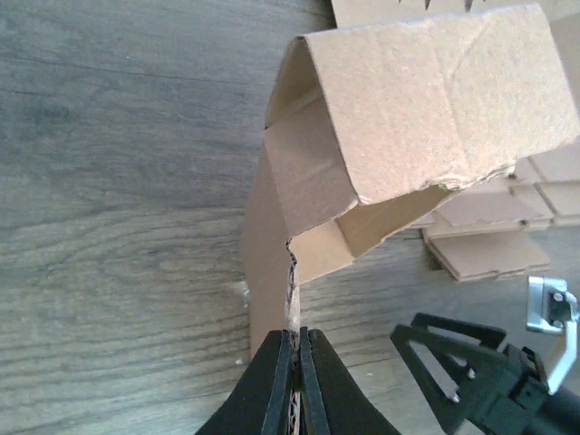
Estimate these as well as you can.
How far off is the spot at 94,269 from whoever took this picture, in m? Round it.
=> 0.28 metres
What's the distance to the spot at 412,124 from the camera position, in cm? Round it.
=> 9 centimetres
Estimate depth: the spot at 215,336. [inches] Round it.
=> 12 inches
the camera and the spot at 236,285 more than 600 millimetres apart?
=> no
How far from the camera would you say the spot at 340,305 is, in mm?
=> 357 millimetres
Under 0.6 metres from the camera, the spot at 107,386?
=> yes
